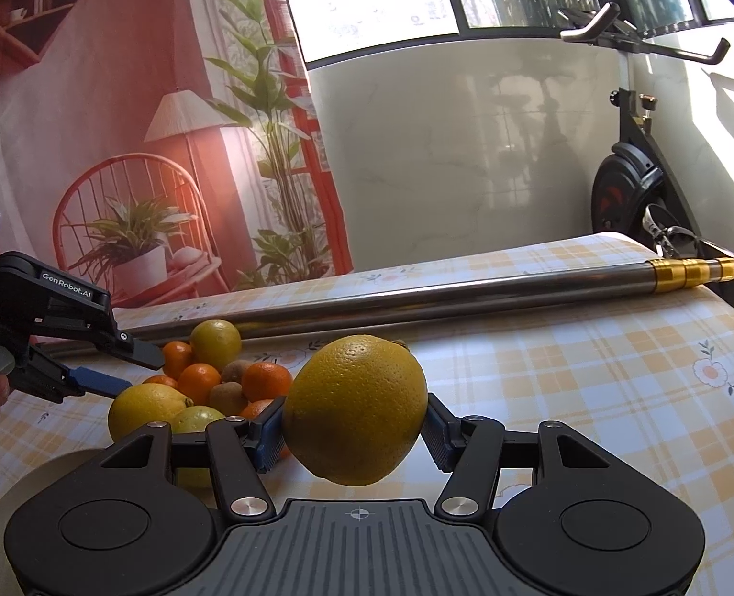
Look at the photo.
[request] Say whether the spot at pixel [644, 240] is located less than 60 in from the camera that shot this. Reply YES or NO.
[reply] YES
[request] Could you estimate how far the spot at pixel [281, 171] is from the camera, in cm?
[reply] 102.3 cm
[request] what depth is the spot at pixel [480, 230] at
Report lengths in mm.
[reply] 1345 mm
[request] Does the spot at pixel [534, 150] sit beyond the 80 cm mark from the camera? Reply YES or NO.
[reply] YES
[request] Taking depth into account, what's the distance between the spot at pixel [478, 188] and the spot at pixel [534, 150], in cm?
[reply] 28.1 cm
